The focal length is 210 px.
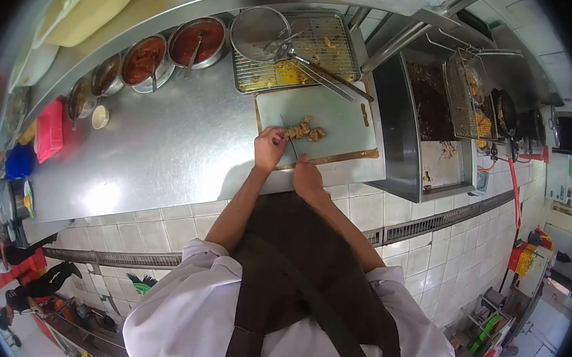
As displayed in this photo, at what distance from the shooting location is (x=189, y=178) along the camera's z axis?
0.628 metres

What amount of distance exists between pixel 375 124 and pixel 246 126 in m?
0.419

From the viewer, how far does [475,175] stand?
2.160 feet

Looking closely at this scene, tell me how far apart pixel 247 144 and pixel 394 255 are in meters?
1.692

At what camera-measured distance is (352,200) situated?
1545mm

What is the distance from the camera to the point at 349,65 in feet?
1.979

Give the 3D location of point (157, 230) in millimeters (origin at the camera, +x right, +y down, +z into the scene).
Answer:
(-1110, 434, 1507)

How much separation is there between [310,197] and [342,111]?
304mm

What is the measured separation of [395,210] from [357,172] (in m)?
1.182

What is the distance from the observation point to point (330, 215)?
0.481m

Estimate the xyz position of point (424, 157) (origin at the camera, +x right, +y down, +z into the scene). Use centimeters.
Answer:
(57.8, -9.5, 72.3)

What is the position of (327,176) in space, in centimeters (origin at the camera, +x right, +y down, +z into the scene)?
(13.0, -0.8, 64.6)

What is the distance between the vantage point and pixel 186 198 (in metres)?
0.633

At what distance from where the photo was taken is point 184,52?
0.512 meters

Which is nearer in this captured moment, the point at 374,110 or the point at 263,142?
the point at 263,142

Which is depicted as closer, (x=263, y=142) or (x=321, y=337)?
(x=321, y=337)

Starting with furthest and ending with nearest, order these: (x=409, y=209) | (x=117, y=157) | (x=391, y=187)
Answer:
(x=409, y=209) → (x=391, y=187) → (x=117, y=157)

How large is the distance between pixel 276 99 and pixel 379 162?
15.41 inches

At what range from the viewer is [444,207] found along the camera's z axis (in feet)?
5.214

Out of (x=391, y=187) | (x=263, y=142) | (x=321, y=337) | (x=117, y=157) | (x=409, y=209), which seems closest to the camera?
(x=321, y=337)

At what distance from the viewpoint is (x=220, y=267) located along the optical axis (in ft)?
0.727

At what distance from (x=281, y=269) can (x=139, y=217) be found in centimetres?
181.7

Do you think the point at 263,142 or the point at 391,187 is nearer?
the point at 263,142
